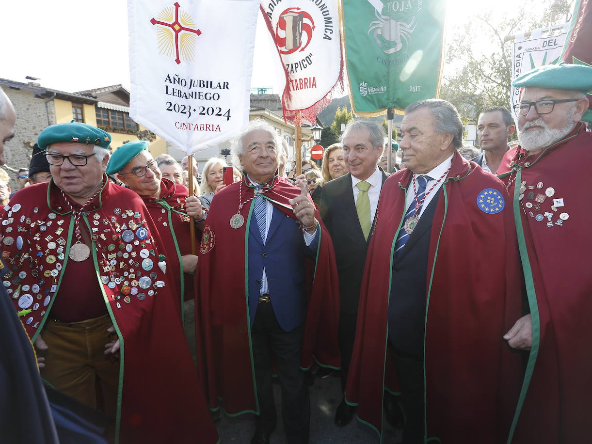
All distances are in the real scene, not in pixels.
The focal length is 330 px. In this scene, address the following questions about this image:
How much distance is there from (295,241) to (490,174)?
5.05ft

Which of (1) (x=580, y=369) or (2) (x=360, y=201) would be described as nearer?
(1) (x=580, y=369)

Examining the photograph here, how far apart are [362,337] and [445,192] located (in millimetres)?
1301

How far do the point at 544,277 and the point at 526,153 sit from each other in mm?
932

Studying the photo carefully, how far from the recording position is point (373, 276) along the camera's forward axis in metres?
2.47

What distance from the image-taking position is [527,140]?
2196mm

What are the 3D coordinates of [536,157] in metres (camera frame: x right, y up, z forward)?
(1.67, 0.45, 2.20)

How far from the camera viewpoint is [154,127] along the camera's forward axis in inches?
108

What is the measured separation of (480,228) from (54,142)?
2.84 meters

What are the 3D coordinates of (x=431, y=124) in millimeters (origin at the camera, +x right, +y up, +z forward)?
(962, 691, 2285)

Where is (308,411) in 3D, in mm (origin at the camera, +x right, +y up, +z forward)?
(108, -1554, 2699)

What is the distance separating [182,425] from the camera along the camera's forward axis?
2.58 m

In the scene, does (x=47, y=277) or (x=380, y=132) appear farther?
(x=380, y=132)

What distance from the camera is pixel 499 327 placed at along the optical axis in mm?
2076

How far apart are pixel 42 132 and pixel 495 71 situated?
1841 cm

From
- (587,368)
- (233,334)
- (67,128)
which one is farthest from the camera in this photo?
(233,334)

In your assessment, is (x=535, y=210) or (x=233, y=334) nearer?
(x=535, y=210)

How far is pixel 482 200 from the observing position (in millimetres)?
2122

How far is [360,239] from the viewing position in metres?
3.00

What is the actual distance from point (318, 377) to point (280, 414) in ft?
2.39

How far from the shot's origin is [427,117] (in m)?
2.30

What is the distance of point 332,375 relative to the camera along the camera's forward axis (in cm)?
378

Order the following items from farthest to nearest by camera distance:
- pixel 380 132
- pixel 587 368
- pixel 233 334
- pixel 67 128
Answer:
pixel 380 132, pixel 233 334, pixel 67 128, pixel 587 368
